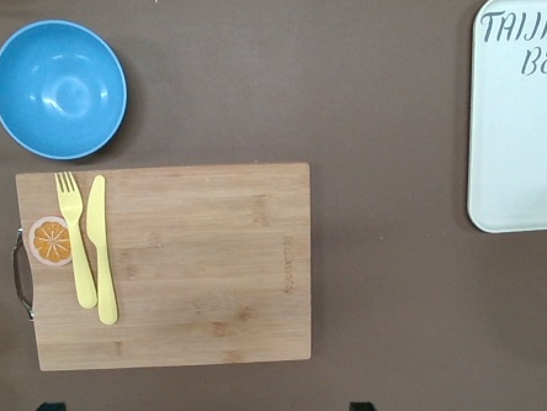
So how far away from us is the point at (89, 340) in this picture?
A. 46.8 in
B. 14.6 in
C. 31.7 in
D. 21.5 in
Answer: D.
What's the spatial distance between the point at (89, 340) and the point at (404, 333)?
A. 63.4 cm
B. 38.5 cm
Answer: B.
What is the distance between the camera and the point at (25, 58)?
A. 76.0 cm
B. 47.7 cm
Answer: B.
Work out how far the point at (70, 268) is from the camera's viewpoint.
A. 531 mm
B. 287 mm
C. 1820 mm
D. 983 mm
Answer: A.
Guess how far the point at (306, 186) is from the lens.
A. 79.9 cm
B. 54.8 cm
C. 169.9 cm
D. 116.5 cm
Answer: B.
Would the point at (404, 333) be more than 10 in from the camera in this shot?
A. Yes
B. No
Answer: A.
